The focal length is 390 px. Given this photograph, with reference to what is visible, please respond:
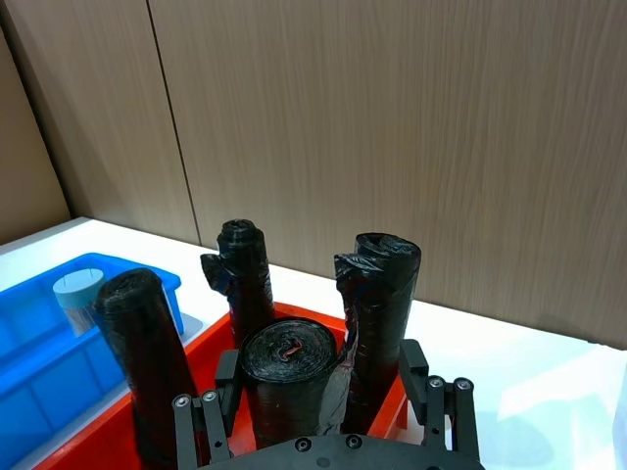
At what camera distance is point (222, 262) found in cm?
30.9

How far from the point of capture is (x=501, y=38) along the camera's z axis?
33.0 cm

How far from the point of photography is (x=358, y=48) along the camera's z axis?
0.401 metres

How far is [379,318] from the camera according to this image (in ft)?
0.835

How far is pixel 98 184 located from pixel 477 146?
725mm

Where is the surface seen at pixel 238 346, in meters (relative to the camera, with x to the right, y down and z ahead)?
(-0.066, 0.099, 0.345)

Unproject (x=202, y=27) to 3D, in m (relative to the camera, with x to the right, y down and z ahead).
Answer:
(-0.143, -0.271, 0.498)

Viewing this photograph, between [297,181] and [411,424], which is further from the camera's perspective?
[297,181]

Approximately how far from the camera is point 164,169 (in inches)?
25.69

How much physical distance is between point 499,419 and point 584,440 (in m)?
0.059

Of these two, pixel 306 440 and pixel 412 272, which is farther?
pixel 412 272

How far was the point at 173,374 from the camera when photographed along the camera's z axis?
249 millimetres

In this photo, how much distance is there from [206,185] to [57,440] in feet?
1.257

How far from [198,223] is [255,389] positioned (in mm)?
533

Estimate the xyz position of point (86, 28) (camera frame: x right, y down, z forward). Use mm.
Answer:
(-362, -333, 615)

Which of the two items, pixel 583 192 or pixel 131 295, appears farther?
pixel 583 192

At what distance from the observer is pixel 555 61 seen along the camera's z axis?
0.316m

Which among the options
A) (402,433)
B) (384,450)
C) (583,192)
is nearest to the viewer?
(384,450)

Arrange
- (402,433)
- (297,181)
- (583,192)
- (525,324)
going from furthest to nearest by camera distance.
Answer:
(297,181) → (525,324) → (583,192) → (402,433)

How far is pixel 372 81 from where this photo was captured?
406mm

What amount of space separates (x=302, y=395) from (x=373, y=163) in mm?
324

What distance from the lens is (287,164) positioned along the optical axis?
0.509 metres

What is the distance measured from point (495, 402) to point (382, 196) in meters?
0.238
